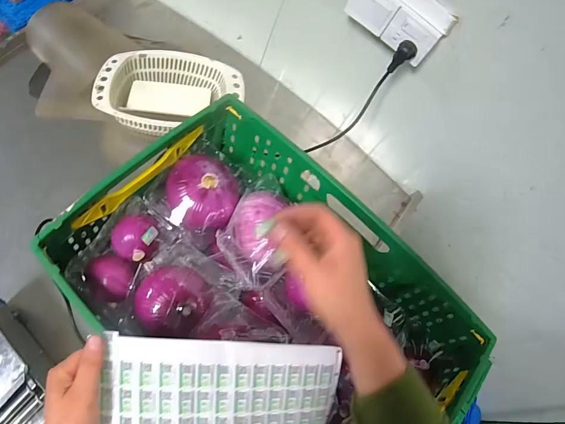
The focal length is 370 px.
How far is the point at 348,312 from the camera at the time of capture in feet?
1.068

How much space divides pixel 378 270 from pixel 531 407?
106.7 centimetres

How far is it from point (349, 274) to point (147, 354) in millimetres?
211

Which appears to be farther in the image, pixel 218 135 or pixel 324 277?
pixel 218 135

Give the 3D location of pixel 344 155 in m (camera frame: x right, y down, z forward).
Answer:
(0.156, -0.144, 0.908)

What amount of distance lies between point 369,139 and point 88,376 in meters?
0.792

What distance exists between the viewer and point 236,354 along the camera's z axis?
0.356 metres

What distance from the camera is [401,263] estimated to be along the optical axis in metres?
0.566

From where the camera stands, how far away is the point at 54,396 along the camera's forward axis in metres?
0.252

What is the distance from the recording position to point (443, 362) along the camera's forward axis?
0.563 m

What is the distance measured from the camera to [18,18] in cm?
74.6

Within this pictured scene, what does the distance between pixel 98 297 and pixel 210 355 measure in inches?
9.27

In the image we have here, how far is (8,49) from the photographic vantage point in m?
0.726

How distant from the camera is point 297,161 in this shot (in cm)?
58.5

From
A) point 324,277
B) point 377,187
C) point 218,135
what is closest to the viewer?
point 324,277

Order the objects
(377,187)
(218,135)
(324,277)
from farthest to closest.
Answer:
(377,187) > (218,135) > (324,277)

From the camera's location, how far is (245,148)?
660 millimetres

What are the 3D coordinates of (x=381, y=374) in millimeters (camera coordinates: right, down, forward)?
(101, 154, 321)

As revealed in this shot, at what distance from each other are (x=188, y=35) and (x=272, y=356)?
0.874 m

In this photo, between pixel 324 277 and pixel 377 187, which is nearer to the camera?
pixel 324 277

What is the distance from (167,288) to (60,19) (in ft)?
2.634

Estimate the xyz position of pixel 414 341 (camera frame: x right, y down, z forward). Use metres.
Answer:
(0.225, 0.208, 0.555)
